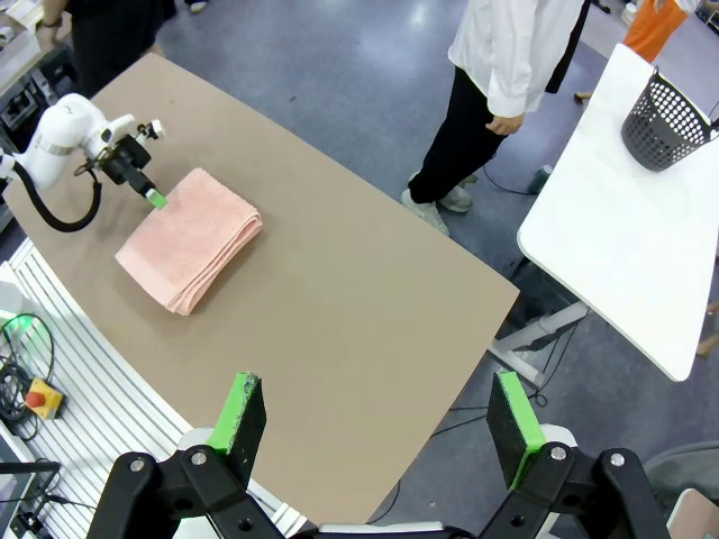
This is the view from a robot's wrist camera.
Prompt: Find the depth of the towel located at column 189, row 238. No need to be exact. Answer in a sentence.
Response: I'd say 0.7 meters.

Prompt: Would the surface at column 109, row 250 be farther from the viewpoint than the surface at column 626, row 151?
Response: no

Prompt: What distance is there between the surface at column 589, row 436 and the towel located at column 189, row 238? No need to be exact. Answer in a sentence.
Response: My estimate is 1.8 meters.

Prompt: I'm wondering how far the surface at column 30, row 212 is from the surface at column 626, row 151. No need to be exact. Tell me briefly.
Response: Roughly 1.6 meters in a straight line.

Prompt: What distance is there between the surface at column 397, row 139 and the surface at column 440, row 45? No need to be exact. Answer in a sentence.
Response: They're about 0.9 meters apart.

